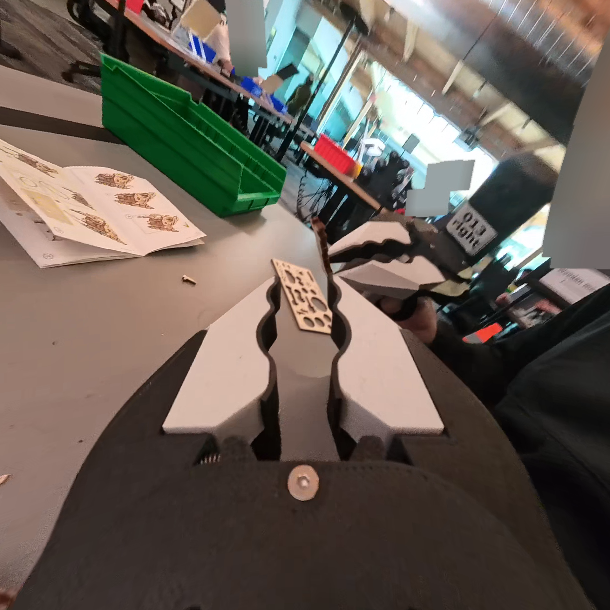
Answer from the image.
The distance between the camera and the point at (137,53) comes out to 1.90 m.
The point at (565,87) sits 2.78 m from the camera.
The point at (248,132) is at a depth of 3.84 m.
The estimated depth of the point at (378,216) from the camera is 0.21 m.
